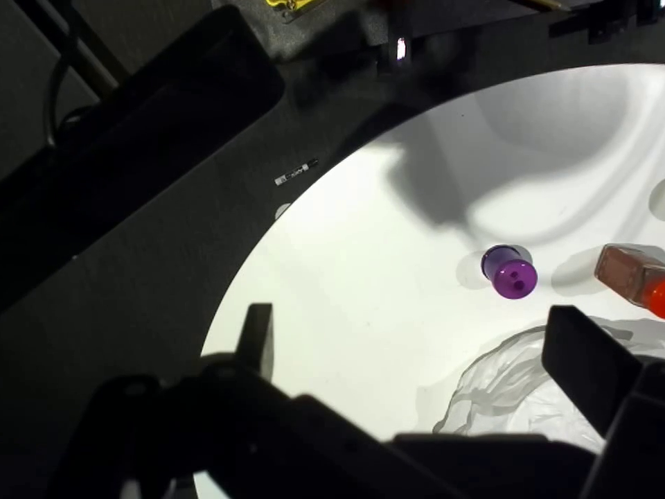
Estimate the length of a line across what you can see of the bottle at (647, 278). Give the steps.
Actual size ≈ 5.1 cm
Edge pixels: (634, 303), (657, 260)
Size in pixels = √((657 - 634)² + (303 - 260)²) = 49 px
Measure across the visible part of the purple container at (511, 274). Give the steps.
Actual size ≈ 4.4 cm
Edge pixels: (493, 287), (524, 256)
Size in pixels = √((524 - 493)² + (287 - 256)²) = 44 px
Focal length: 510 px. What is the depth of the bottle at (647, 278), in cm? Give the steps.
Depth = focal length × actual size / size in pixels = 510 × 5.1 / 49 = 53.1 cm
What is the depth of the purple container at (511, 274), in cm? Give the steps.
Depth = focal length × actual size / size in pixels = 510 × 4.4 / 44 = 51.0 cm
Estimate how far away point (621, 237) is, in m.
0.57
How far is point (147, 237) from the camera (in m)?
1.54
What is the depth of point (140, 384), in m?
0.11
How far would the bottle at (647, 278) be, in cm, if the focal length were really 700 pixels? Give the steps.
Depth = focal length × actual size / size in pixels = 700 × 5.1 / 49 = 72.9 cm
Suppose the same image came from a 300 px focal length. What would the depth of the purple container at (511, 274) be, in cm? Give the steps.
Depth = focal length × actual size / size in pixels = 300 × 4.4 / 44 = 30.0 cm
